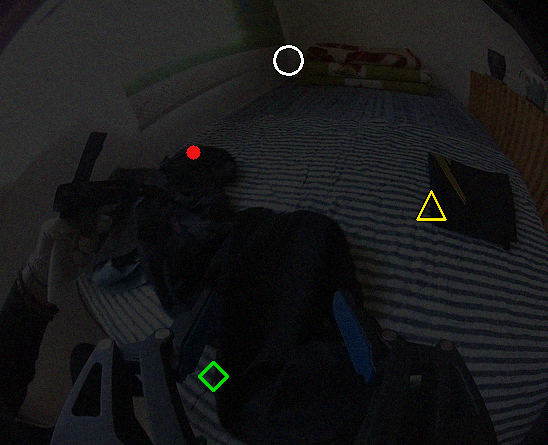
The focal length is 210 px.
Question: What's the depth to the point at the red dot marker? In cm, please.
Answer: Depth: 50.2 cm.

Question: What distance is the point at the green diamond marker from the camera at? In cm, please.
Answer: Close to 25.2 cm.

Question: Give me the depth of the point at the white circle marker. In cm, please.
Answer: 133.8 cm.

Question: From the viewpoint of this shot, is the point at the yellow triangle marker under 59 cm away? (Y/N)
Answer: Y

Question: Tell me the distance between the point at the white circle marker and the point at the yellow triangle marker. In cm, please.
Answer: Best guess: 178.1 cm.

